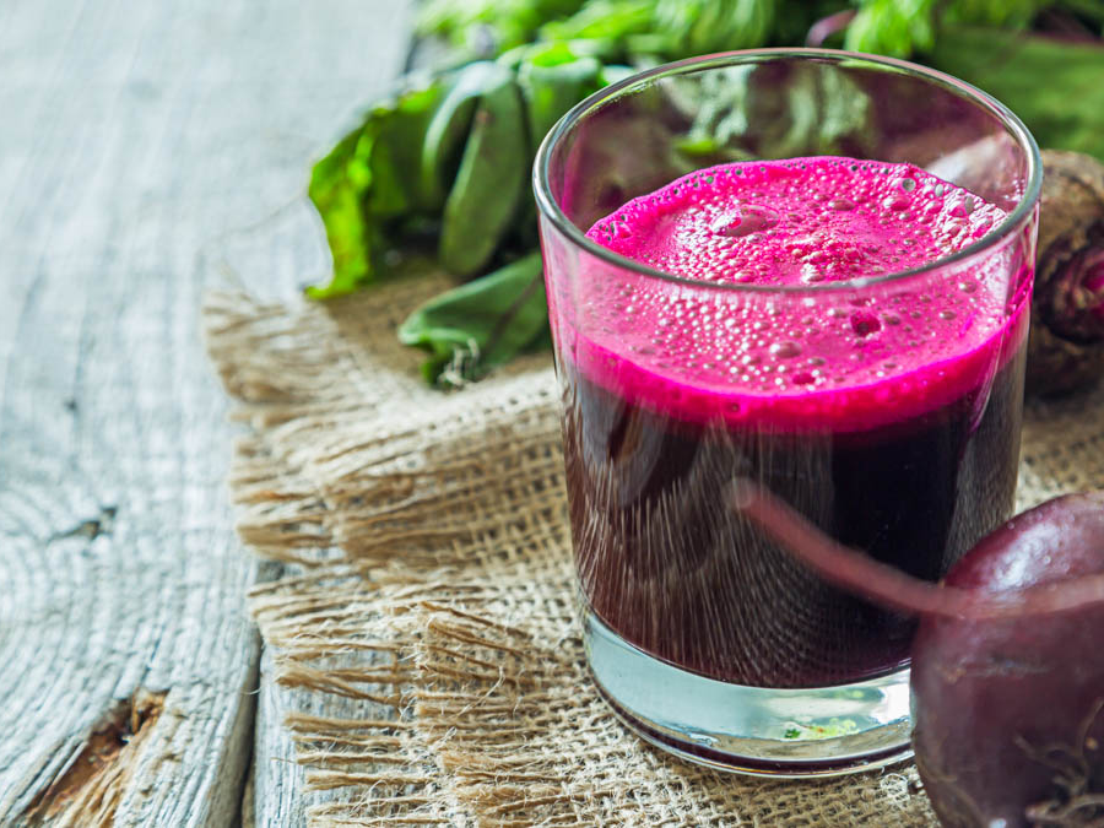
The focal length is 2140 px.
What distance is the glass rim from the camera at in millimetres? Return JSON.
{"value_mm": 365}
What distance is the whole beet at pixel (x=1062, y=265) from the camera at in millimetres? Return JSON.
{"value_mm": 440}
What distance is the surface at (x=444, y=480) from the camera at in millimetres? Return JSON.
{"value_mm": 428}
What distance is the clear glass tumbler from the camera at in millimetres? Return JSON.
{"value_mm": 319}
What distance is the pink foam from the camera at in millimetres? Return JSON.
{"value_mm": 318}
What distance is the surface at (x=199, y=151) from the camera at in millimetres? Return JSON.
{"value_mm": 566}
